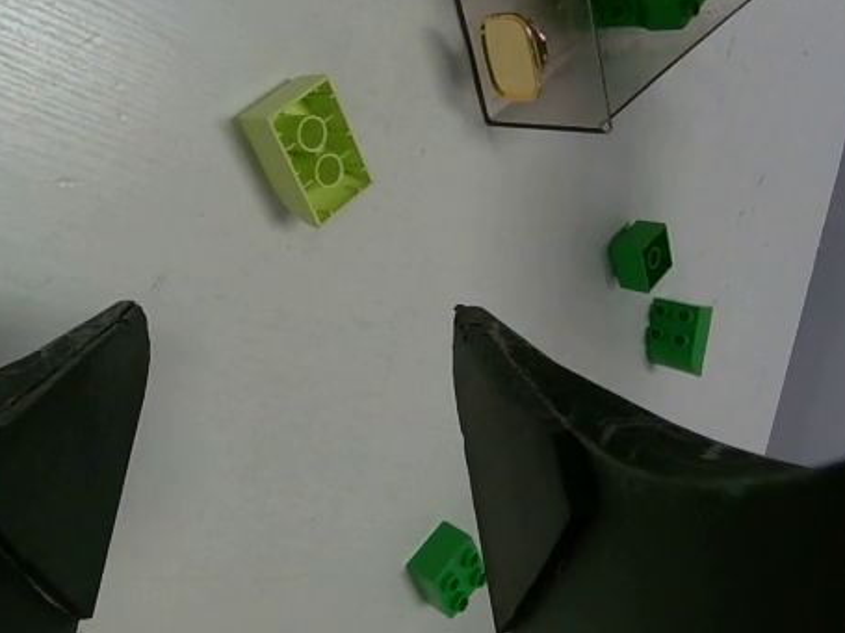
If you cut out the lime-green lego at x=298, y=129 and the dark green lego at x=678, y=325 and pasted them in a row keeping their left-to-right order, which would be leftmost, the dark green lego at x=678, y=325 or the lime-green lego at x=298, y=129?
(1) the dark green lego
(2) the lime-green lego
2
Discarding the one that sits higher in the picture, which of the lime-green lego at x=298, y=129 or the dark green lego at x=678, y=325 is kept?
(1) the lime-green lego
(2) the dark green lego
2
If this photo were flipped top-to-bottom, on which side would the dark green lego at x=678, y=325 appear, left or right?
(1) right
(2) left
1
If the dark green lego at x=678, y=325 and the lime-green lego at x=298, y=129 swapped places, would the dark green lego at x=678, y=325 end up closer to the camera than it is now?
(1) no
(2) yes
2
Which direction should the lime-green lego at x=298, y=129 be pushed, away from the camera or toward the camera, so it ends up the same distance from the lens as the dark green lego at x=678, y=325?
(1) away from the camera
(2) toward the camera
1
